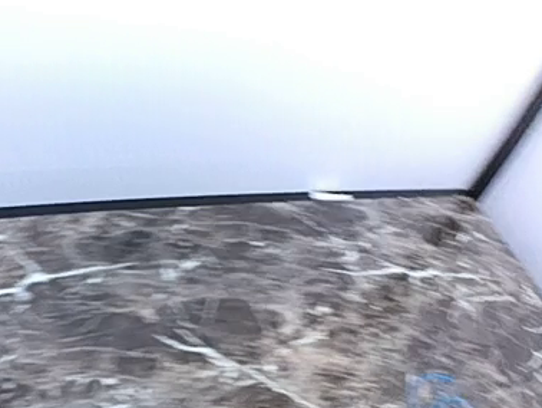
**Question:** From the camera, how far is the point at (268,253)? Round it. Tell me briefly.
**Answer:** About 58cm from the camera.

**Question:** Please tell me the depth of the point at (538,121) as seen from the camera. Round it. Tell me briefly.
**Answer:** 82cm from the camera.

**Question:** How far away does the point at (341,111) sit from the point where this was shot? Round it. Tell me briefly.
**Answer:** Somewhere near 64cm.

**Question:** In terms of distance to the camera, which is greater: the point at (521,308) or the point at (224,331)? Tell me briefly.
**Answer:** The point at (521,308), by depth.

